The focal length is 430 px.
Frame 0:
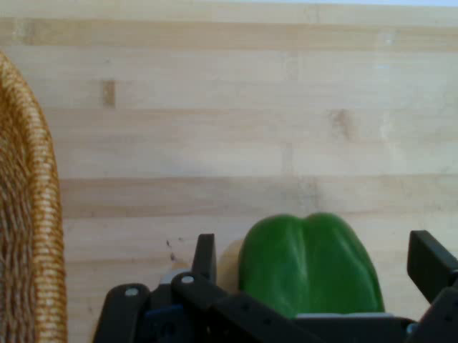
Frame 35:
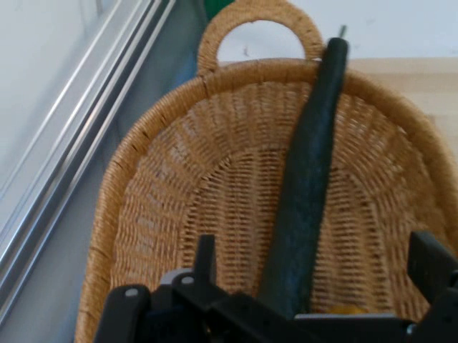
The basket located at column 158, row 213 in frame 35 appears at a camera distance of 37.1 centimeters.
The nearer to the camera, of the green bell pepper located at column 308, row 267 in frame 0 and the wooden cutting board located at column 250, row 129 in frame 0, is the green bell pepper.
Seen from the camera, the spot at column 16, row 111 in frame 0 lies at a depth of 19.1 centimeters.
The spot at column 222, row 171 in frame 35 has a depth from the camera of 39.6 centimeters.
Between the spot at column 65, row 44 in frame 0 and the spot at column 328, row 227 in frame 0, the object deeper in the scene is the spot at column 65, row 44 in frame 0.
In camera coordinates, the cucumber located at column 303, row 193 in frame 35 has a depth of 31.4 centimeters.
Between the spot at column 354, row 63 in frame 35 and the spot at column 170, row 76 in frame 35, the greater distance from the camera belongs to the spot at column 170, row 76 in frame 35.
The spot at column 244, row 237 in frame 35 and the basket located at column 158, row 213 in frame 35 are 7.7 centimeters apart.
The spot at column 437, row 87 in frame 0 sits 31.4 centimeters from the camera.
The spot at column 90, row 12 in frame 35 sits 59.7 centimeters from the camera.
